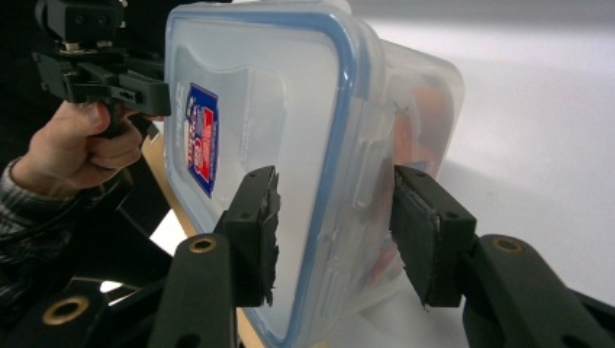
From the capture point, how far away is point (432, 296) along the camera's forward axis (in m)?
0.075

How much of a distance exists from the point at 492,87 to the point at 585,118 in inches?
1.82

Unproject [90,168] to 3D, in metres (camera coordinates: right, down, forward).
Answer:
(-0.209, -0.005, 0.302)

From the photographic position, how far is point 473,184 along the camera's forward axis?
0.521 ft

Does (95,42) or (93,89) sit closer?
(93,89)

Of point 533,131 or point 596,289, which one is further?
point 533,131

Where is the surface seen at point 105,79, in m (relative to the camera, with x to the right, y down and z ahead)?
(-0.141, -0.066, 0.219)

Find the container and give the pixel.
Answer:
(267, 118)

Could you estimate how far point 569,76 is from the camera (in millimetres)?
154

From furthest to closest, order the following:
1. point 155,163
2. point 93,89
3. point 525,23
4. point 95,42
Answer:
point 155,163 > point 95,42 > point 93,89 > point 525,23

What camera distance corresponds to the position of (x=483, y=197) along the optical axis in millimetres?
153

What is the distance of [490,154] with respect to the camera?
0.525 feet

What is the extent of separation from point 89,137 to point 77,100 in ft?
0.235

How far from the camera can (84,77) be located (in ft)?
0.756

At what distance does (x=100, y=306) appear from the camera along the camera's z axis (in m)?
0.052

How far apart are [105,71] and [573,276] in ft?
0.985

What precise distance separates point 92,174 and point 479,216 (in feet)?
1.089

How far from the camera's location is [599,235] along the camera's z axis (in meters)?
0.122
